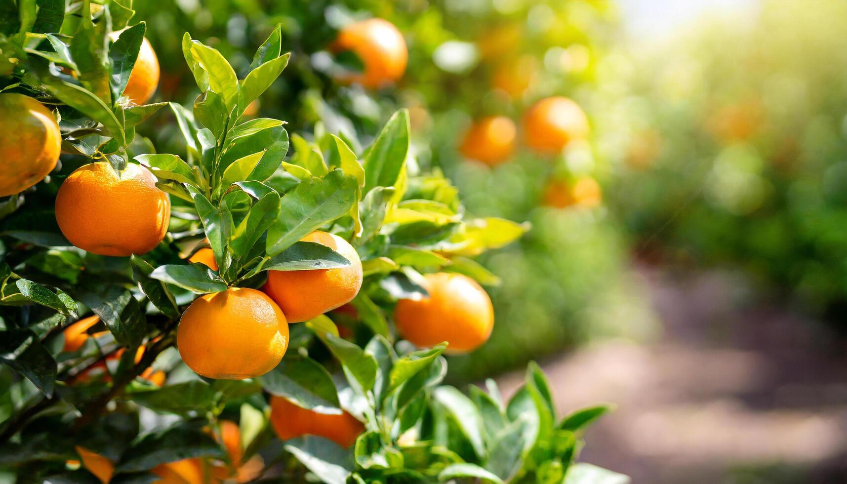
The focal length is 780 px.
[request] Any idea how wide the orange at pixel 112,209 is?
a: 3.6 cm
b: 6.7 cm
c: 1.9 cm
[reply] b: 6.7 cm
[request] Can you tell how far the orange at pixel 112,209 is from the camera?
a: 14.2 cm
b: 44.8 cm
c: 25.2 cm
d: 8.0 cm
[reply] b: 44.8 cm
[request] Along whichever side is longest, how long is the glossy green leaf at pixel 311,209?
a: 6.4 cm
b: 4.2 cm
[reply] a: 6.4 cm
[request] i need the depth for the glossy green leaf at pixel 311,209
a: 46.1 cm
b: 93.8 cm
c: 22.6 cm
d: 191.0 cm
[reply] a: 46.1 cm
